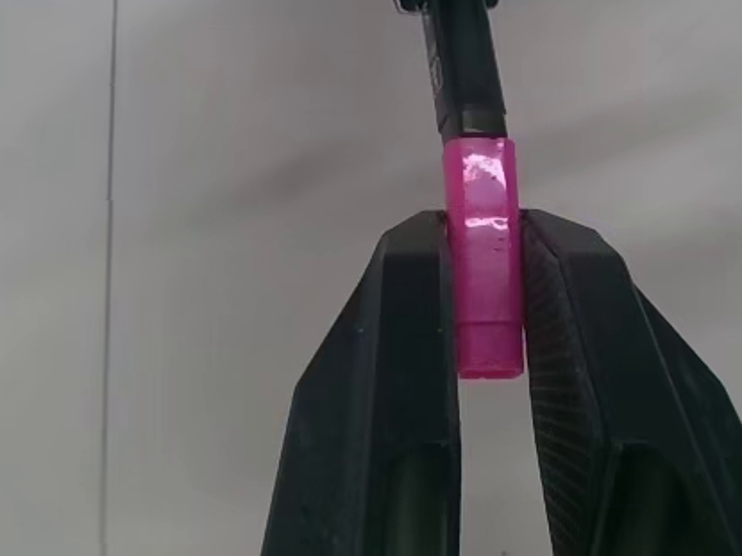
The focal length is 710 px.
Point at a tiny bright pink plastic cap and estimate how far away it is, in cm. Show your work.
Pixel: (485, 258)
Edge pixels: (478, 137), (491, 378)
Size in the image = sqrt((491 - 478)**2 + (378 - 137)**2) = 241 px
Real size ~ 3.2 cm
Depth = focal length * real size / size in the image = 710 * 3.2 / 241 = 9.4 cm
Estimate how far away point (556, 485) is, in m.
0.07
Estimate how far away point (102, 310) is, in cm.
22.4
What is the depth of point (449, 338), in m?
0.07
